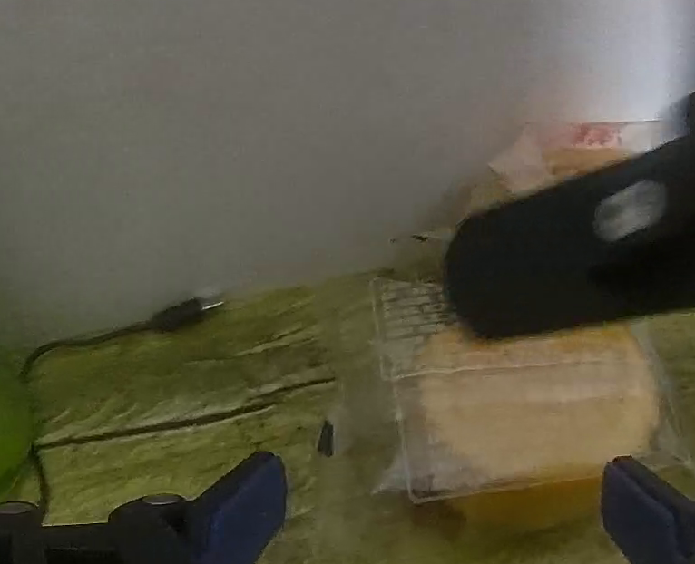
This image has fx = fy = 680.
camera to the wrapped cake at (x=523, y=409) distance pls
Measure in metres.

Roughly 0.166 metres

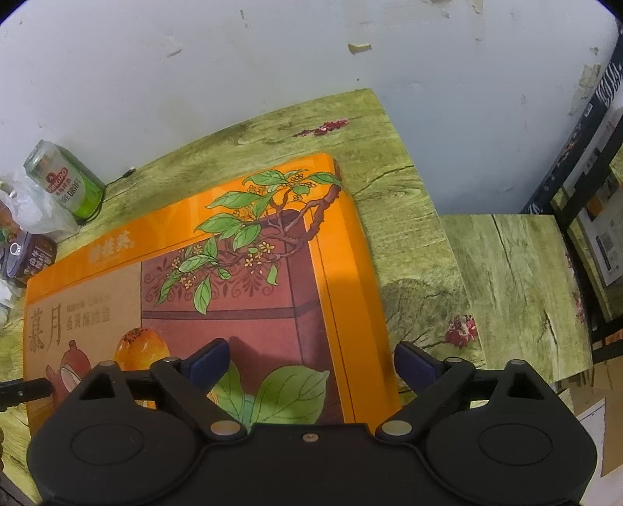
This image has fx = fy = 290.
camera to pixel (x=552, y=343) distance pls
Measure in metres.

Roughly 0.422 metres

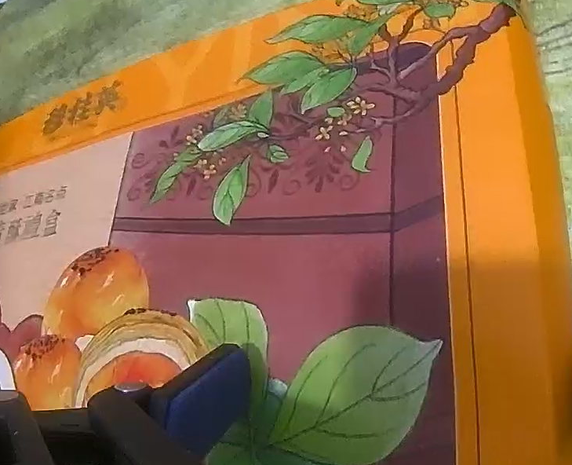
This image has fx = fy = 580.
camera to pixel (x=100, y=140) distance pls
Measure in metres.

Roughly 0.181 metres

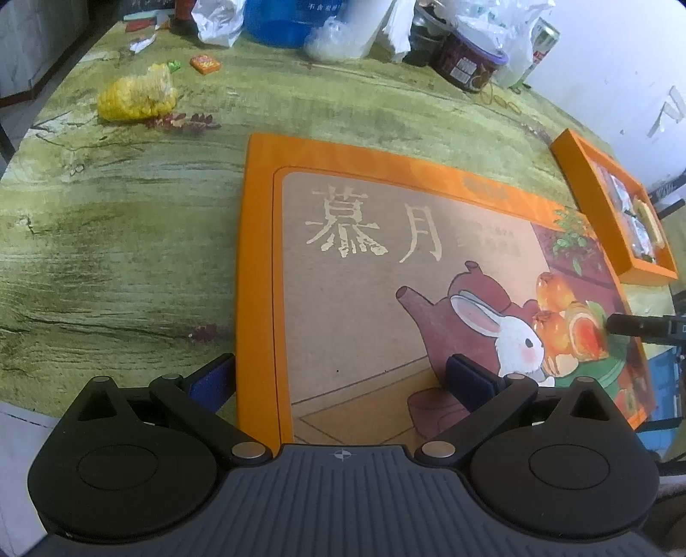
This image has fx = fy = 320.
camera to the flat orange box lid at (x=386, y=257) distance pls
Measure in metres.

Roughly 0.161 metres

